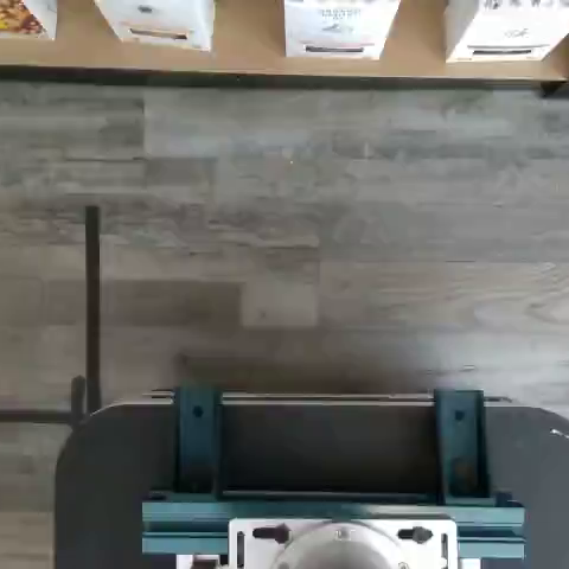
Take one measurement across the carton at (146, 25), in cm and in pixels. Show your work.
Physical size ≈ 12.9 cm
Edge pixels: (110, 25), (212, 25)
Size in pixels = 212 - 110 = 102 px
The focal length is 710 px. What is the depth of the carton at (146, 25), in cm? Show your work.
Distance from the camera = focal length * physical size / size in pixels = 710 * 12.9 / 102 = 89.8 cm
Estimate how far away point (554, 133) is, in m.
1.01
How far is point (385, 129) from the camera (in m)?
1.00
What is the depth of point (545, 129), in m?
1.01
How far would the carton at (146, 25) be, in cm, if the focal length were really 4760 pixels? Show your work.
Distance from the camera = focal length * physical size / size in pixels = 4760 * 12.9 / 102 = 602.0 cm
